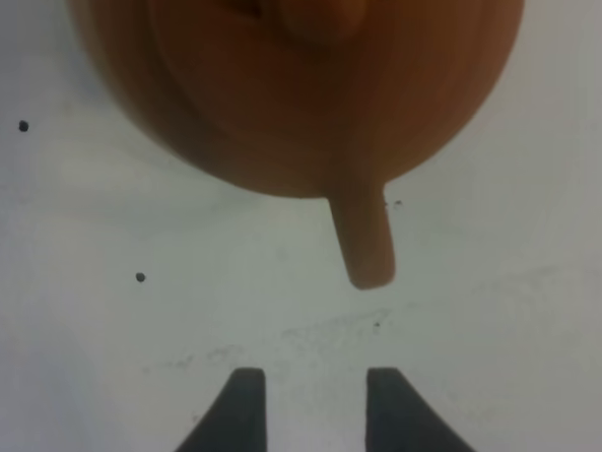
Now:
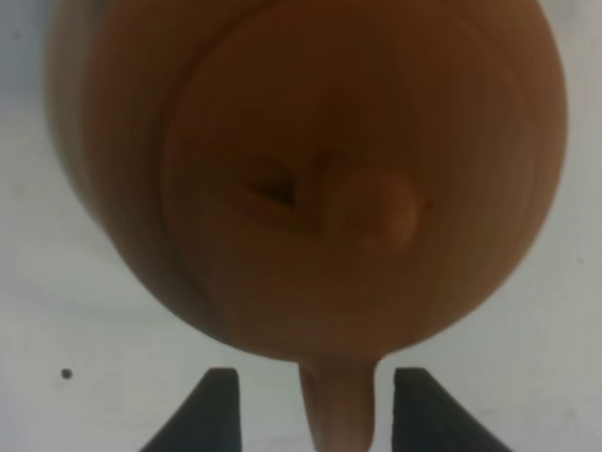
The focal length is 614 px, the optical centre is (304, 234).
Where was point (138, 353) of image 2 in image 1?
[200, 253]
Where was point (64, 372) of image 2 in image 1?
[138, 276]
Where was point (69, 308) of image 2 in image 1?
[132, 217]
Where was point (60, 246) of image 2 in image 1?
[113, 159]
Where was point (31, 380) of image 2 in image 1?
[113, 288]
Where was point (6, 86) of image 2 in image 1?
[40, 17]
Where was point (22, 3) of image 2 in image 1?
out of view
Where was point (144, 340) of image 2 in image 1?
[203, 240]
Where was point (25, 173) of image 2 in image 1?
[71, 95]
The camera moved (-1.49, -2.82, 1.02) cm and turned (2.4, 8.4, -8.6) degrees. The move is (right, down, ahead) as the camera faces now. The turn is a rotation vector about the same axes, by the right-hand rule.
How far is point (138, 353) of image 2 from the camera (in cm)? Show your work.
In image 1: (200, 253)
Lens distortion: small
Without the rotation = (200, 253) rotated by (-2.4, -8.4, 8.6) degrees = (101, 257)
Parallax in y = 257 − 353 = -96 px
Pixels from centre = 257 − 234 = 23 px
Depth = (focal length × move down − pixels from centre × move ahead) / parallax = (614 × (-2.82) − 23 × 1.02) / (-96) = (-1731.48 − 23.46) / (-96) = -1754.94 / (-96) = 18.3 cm
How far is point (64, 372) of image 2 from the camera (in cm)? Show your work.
In image 1: (138, 276)
Lens distortion: small
Without the rotation = (138, 276) rotated by (-2.4, -8.4, 8.6) degrees = (30, 271)
Parallax in y = 271 − 372 = -101 px
Pixels from centre = 271 − 234 = 37 px
Depth = (focal length × move down − pixels from centre × move ahead) / parallax = (614 × (-2.82) − 37 × 1.02) / (-101) = (-1731.48 − 37.74) / (-101) = -1769.22 / (-101) = 17.5 cm
